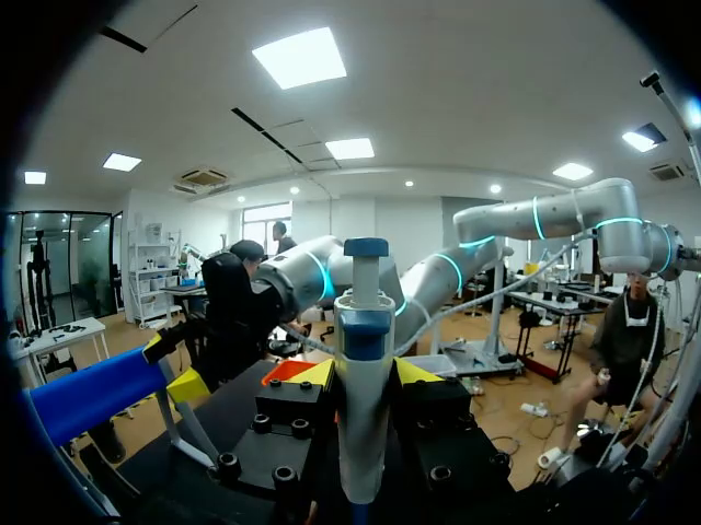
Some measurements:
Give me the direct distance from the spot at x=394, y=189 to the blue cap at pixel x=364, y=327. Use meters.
5.03
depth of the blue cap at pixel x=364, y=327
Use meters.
0.09
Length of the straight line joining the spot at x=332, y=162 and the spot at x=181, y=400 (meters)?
3.77
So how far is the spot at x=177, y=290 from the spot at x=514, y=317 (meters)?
5.49
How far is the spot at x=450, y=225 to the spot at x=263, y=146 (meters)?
4.31
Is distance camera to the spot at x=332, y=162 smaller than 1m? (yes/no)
No
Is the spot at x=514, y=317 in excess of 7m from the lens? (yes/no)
No
